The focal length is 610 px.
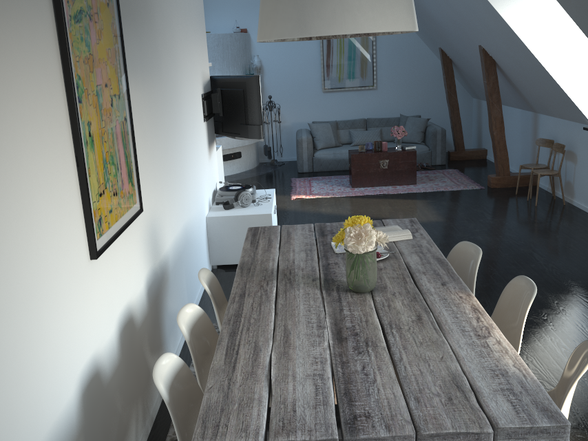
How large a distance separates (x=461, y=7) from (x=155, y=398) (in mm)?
5871

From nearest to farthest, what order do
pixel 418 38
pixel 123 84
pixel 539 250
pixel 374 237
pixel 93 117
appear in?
pixel 93 117
pixel 374 237
pixel 123 84
pixel 539 250
pixel 418 38

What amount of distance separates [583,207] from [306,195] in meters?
3.45

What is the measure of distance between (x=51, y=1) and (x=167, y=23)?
2.17m

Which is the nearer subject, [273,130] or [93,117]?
[93,117]

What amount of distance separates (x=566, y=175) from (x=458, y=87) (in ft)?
13.3

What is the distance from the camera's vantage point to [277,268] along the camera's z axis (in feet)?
10.8

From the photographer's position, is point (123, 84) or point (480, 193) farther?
point (480, 193)

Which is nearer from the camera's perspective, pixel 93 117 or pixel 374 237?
pixel 93 117

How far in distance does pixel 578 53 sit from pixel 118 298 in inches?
222

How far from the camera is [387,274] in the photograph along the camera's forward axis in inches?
122

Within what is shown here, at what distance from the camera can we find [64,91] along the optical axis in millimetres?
2298

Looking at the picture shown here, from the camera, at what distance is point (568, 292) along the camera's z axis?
475 cm

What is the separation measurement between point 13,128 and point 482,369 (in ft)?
5.74

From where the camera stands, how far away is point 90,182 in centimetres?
246

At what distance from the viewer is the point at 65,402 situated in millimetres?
2158

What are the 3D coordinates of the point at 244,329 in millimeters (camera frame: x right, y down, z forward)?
(-208, 461, 2568)

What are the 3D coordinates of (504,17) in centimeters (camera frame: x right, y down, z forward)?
(216, -209, 633)

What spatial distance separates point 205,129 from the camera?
5.83 meters

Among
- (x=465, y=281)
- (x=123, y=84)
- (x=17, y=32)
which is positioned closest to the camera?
(x=17, y=32)

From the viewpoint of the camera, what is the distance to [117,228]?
280 centimetres

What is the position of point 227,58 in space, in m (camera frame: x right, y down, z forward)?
(-1.09, -2.65, 9.98)

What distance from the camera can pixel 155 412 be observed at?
337 centimetres
